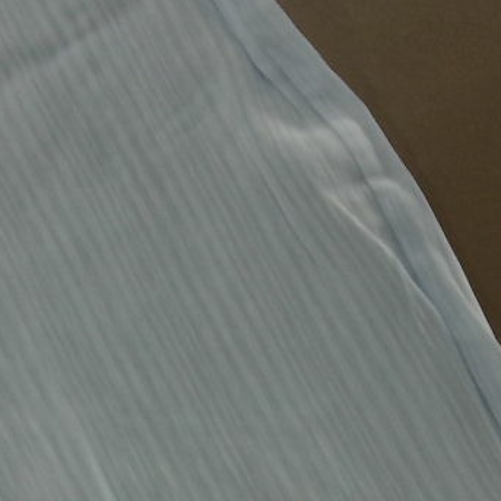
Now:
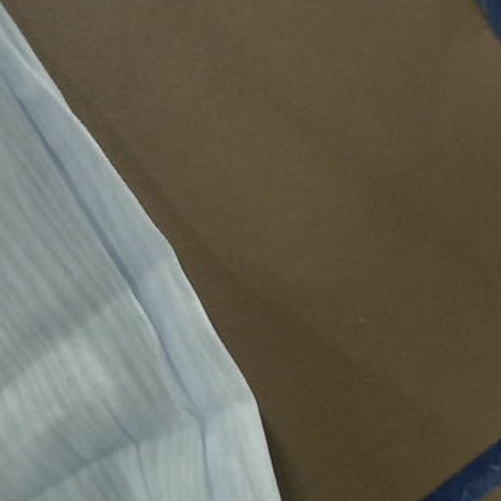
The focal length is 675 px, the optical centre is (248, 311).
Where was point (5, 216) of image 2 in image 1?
[423, 450]
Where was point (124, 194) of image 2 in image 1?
out of view
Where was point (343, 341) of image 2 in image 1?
out of view
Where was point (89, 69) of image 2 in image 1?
out of view
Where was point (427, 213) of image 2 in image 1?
out of view
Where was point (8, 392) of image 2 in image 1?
out of view
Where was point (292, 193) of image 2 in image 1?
out of view
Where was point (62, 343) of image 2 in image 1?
out of view
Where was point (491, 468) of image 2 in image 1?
out of view
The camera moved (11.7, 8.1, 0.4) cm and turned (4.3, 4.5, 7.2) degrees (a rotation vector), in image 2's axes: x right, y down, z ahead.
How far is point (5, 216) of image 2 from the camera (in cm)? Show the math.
Same point in image 1: (423, 450)
Lens distortion: small
With the camera's turn undone = (423, 450) rotated by (-4.3, -4.5, -7.2) degrees = (389, 481)
Shift in x = 389 − 5 = 384 px
Pixels from centre = 389 − 248 = 141 px
Depth = (focal length × move right − pixels from centre × move ahead) / shift = (675 × 11.7 − 141 × 0.4) / 384 = (7897.5 − 56.4) / 384 = 7841.1 / 384 = 20.4 cm
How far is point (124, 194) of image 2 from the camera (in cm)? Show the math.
Same point in image 1: out of view, so can't triangulate
Depth ≈ 20.0 cm
